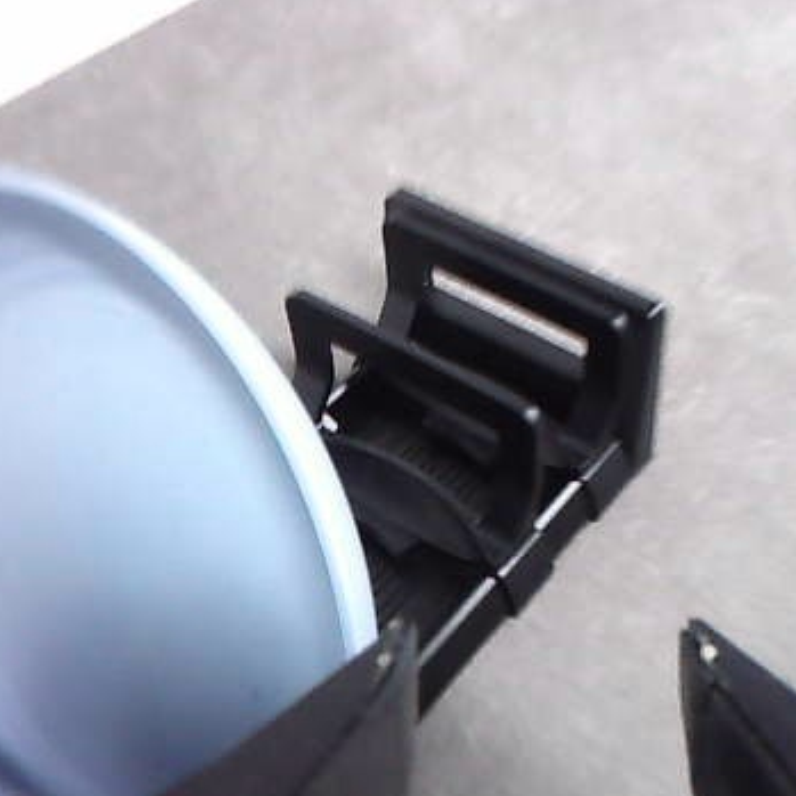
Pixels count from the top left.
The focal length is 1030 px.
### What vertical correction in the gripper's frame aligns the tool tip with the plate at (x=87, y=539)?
0.040 m down

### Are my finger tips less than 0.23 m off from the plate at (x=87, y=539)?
yes

